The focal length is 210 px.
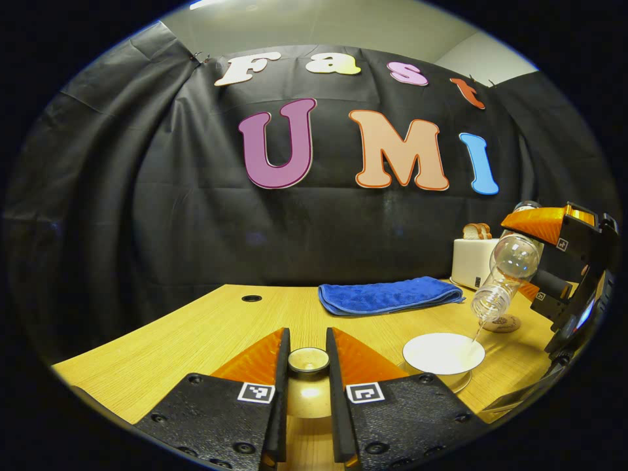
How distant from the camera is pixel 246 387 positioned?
0.209 feet

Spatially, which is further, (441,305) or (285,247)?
(285,247)

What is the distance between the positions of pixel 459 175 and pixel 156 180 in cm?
100.6

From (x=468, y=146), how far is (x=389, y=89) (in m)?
0.401

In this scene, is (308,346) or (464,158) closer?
(308,346)

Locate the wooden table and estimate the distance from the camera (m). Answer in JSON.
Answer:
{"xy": [204, 339], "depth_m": 0.255}

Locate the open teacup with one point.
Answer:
(442, 353)

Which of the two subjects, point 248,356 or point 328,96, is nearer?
point 248,356

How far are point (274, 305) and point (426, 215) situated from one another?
0.536 meters

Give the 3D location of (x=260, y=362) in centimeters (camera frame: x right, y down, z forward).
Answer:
(-3.0, 8.2, 9.5)

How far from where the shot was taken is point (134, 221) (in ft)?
1.522

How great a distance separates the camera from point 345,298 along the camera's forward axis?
1.443 feet

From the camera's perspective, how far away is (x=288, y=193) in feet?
2.029

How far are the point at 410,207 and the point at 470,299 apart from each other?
1.174 feet

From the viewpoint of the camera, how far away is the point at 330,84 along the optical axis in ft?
1.972

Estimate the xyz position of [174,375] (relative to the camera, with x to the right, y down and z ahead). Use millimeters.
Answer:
(-159, 184, 146)

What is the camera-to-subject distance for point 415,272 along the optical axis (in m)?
0.610

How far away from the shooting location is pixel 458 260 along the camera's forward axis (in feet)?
1.799

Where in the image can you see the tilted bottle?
(505, 278)

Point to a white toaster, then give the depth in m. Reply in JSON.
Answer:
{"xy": [474, 262], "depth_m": 0.452}

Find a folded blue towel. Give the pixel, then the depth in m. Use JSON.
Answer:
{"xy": [387, 294], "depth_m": 0.436}

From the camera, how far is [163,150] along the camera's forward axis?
490mm

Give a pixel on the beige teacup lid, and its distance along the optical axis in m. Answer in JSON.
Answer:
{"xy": [309, 360], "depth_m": 0.106}
